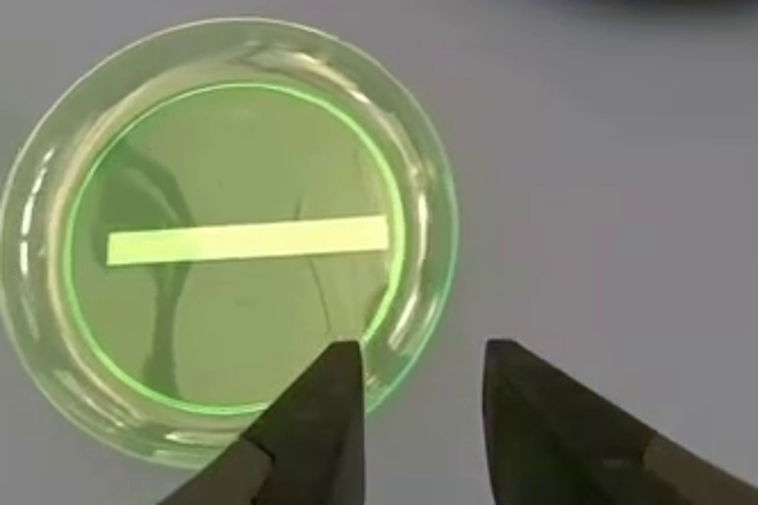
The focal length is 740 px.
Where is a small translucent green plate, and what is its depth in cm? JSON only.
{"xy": [224, 235], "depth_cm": 25.7}
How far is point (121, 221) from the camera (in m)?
0.262
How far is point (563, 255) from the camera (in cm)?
24.5
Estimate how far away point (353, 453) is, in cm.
8.4
